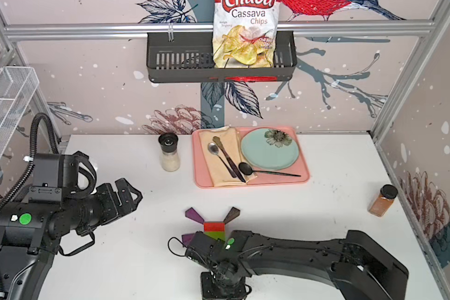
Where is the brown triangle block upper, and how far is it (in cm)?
(234, 212), 99.3 cm
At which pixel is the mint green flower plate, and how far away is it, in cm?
(260, 148), 116.6 cm
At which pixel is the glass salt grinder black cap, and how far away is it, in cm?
(170, 162), 109.1 cm
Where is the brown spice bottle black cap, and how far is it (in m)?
(379, 207), 0.976 m
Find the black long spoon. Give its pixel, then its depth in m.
(245, 168), 1.108 m
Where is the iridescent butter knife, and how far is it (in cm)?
(240, 175), 110.3 cm
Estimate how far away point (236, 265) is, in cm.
61.1
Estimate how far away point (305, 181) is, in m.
1.087
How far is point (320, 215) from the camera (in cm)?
101.6
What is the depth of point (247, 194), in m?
1.073
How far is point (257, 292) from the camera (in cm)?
87.4
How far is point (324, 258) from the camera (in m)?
0.515
